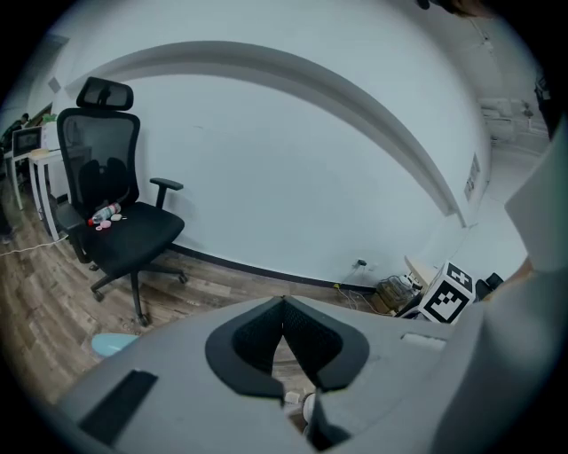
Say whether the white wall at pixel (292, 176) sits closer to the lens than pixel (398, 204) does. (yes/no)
Yes.
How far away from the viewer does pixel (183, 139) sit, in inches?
Its depth is about 25 inches.
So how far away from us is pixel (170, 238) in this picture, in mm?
It's 582 millimetres away.
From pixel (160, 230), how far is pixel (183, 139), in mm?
Best guess: 580 millimetres.
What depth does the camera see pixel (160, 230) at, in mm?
555 millimetres from the camera.
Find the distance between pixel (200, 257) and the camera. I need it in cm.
Roughly 102 centimetres.
